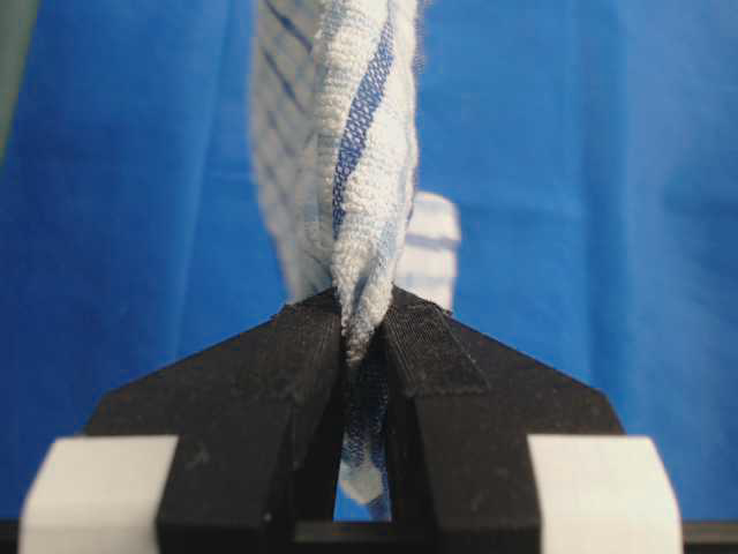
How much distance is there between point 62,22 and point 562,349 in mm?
466

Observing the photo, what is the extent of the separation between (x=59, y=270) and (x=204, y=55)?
20.0 cm

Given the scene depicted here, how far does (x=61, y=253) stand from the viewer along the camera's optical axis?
0.523m

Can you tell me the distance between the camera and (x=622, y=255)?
50.7 centimetres

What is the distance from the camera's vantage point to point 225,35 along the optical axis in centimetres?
58.2

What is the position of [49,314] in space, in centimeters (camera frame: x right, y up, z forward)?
(-21.3, -2.9, 50.7)

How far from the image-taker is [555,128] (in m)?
0.543

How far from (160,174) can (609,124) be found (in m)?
0.334

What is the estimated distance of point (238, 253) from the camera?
51.8 cm

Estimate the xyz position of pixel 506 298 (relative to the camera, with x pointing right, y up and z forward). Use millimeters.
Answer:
(103, -18, 499)

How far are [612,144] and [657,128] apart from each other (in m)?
0.037

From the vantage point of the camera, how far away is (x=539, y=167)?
0.533m

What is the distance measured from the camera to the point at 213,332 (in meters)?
0.499

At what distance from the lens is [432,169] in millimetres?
535

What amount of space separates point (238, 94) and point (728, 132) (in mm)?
366

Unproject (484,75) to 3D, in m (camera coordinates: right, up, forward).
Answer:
(0.099, 0.150, 0.561)

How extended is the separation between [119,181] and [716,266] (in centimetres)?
42.8

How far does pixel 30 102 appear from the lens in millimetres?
570
